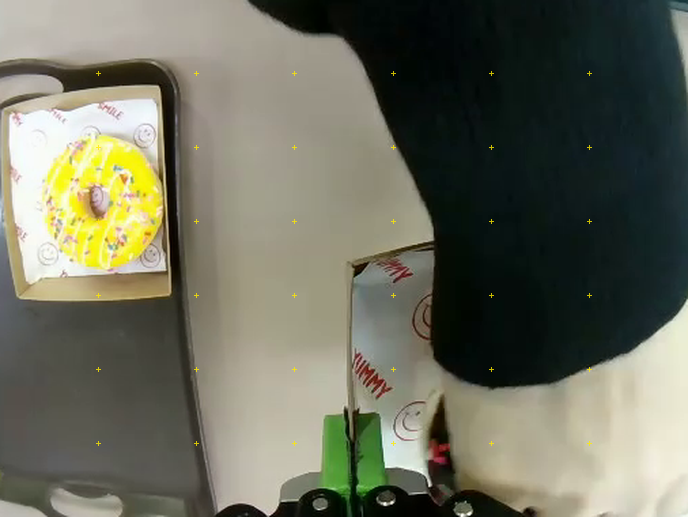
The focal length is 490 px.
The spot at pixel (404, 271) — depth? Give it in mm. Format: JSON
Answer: {"value_mm": 153}
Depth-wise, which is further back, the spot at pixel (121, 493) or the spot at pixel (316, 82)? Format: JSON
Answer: {"value": "spot at pixel (121, 493)"}
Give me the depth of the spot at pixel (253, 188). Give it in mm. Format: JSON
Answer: {"value_mm": 356}
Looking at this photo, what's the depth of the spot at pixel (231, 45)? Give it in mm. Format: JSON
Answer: {"value_mm": 332}
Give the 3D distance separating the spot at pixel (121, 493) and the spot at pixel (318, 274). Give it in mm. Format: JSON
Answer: {"value_mm": 290}
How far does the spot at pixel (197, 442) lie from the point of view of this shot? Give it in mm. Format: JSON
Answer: {"value_mm": 395}
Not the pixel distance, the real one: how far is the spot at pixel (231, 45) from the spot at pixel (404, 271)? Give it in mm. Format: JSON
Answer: {"value_mm": 260}
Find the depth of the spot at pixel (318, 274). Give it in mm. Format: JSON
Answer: {"value_mm": 372}
